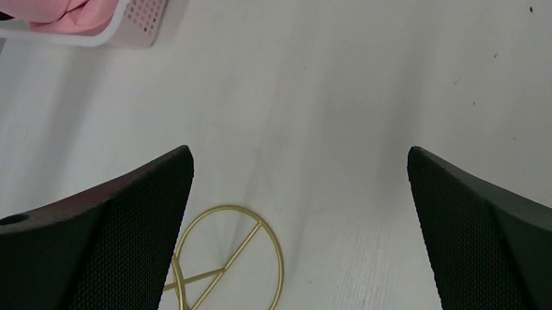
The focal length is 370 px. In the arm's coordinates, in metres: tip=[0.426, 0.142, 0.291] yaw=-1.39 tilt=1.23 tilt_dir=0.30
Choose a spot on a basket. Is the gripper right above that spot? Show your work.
Basket: pixel (134, 23)
Going straight down, the gripper lands at: (385, 200)
Error right in the image ≈ -0.302 m
Error up in the image ≈ 0.231 m
Image right, in the arm's axes = (cos(yaw), sin(yaw)) = (cos(-1.39), sin(-1.39)) = (0.180, -0.984)
Image up, in the arm's axes = (-sin(yaw), cos(yaw)) = (0.984, 0.180)
Move = error right · image right + error up · image up = -0.302 · (0.180, -0.984) + 0.231 · (0.984, 0.180) = (0.173, 0.339) m
Target = tip + move = (0.426, 0.142) + (0.173, 0.339) = (0.599, 0.481) m
Distance to move = √(0.173² + 0.339²) = 0.381 m
Lined up (within 0.02 m)? 0.381 ≥ 0.02, so no
